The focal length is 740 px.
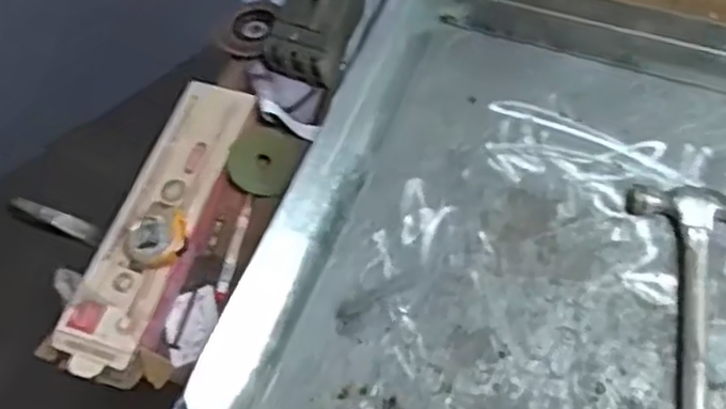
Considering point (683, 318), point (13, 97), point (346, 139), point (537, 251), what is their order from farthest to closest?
point (13, 97)
point (346, 139)
point (537, 251)
point (683, 318)

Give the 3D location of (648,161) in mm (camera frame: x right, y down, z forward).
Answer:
(313, -46, 777)

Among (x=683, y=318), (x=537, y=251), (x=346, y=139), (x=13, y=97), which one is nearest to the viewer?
(x=683, y=318)

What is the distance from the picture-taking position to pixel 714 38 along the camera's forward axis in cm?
78.6

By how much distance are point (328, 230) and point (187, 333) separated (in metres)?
0.18

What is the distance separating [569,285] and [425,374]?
0.17 m

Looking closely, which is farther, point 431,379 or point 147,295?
point 147,295

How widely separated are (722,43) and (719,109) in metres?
0.08

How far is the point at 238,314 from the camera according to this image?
777 mm

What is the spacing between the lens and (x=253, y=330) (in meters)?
0.82

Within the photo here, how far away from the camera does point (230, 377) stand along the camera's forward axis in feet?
2.61

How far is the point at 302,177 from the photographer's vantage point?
2.731 feet

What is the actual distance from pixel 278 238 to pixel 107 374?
0.689ft

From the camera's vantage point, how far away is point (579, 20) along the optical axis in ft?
2.81

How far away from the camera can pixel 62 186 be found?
6.955 feet

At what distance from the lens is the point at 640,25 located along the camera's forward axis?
0.82m

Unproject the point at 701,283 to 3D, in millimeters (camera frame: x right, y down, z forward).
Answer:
(327, 77, 684)

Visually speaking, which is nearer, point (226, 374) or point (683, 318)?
point (683, 318)

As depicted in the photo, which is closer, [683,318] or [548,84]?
[683,318]

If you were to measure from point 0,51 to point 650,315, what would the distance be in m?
1.76

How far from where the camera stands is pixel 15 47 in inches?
77.18

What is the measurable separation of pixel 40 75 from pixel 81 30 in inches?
6.09

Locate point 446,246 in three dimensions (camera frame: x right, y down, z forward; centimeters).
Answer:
(9.0, 4.4, 78.2)
